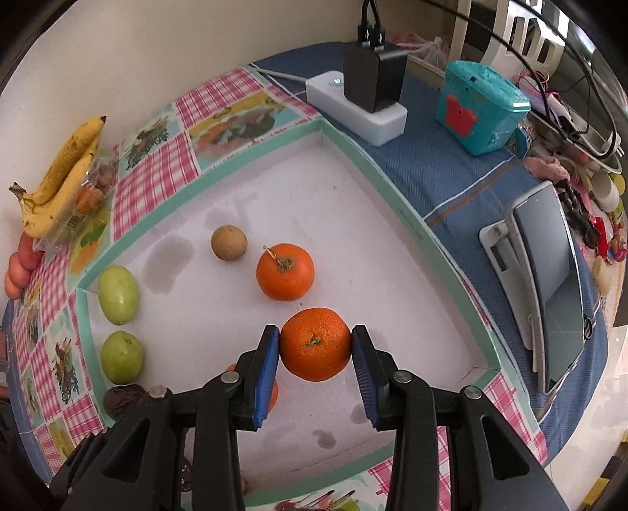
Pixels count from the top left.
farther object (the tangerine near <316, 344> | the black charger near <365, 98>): black charger
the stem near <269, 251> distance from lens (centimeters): 13.9
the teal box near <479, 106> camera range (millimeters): 141
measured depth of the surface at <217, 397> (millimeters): 64
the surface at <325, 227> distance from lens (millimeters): 174
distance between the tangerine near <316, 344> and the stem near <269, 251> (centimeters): 6.1
